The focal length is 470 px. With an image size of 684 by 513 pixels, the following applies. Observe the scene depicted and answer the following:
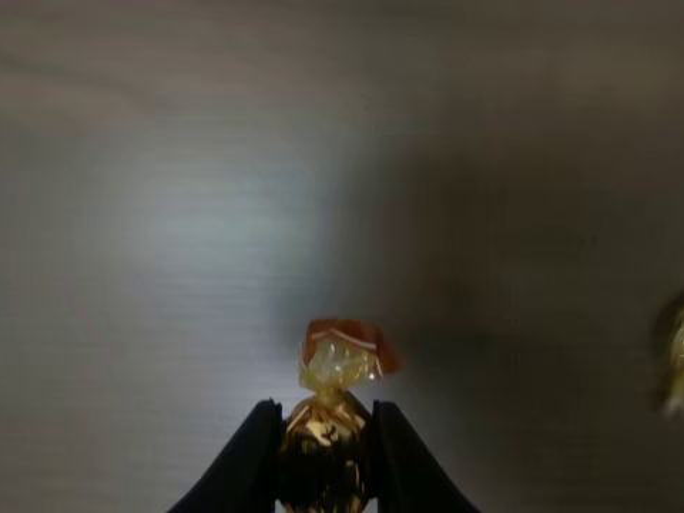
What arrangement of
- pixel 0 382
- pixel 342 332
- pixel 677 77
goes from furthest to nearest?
pixel 0 382, pixel 677 77, pixel 342 332

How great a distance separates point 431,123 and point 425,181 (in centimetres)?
1.9

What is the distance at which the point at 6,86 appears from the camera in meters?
0.160

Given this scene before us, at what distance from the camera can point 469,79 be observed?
0.153 metres

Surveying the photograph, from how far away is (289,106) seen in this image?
0.156 meters

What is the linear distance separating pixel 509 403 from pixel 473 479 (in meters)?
0.030

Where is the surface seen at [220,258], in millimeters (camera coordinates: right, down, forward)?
(-42, 1, 162)

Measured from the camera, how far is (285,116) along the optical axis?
0.156 meters

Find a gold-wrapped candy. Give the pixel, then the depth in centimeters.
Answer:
(338, 364), 8.7 centimeters

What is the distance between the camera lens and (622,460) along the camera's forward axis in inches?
6.34

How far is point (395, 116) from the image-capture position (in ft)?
0.508

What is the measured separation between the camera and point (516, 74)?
152mm

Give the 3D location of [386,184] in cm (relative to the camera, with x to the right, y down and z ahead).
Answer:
(1.5, -2.4, 15.7)

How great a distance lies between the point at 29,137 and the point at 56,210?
2.7 cm

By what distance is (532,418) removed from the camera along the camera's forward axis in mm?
161

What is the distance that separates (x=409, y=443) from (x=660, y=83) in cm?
14.6

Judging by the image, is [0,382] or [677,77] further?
[0,382]
